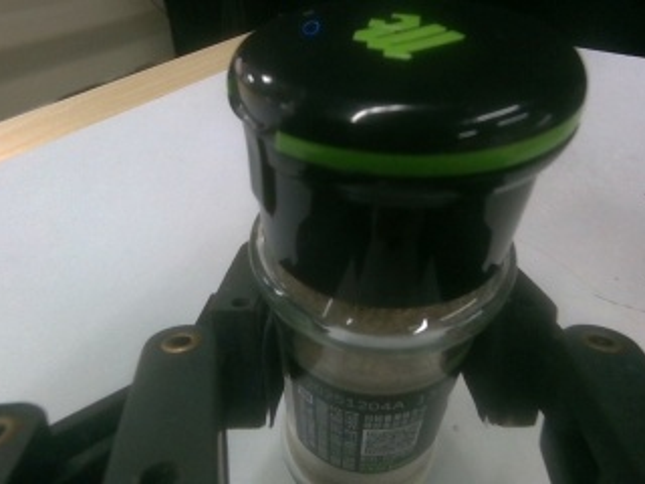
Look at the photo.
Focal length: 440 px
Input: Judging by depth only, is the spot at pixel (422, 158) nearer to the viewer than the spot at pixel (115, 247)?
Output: yep
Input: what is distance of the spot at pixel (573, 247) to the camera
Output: 0.185 m
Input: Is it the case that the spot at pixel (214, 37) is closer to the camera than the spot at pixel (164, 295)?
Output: nope
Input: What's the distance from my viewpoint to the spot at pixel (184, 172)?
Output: 0.227 m
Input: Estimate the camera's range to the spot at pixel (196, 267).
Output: 0.175 m
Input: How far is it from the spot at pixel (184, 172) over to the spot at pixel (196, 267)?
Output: 0.073 m
